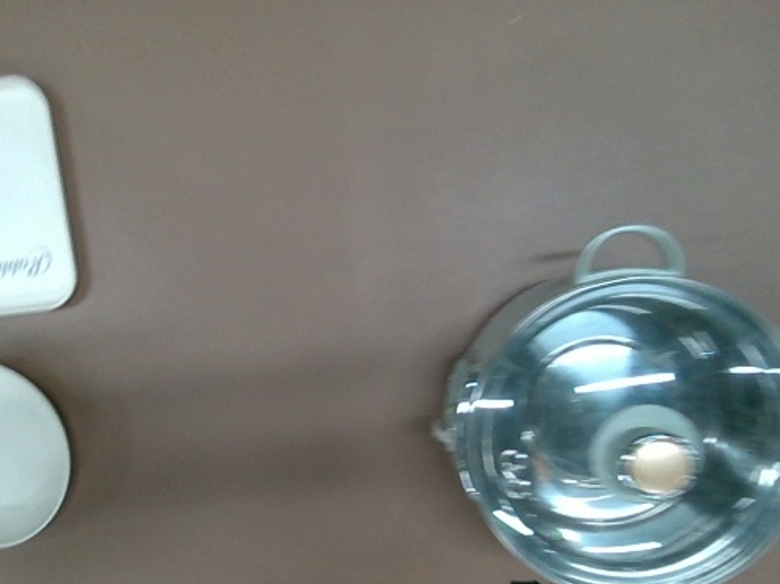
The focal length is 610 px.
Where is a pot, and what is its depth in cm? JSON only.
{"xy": [640, 457], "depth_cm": 39.1}
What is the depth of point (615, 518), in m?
0.527
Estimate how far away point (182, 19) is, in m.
0.556
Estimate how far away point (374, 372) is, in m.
0.585
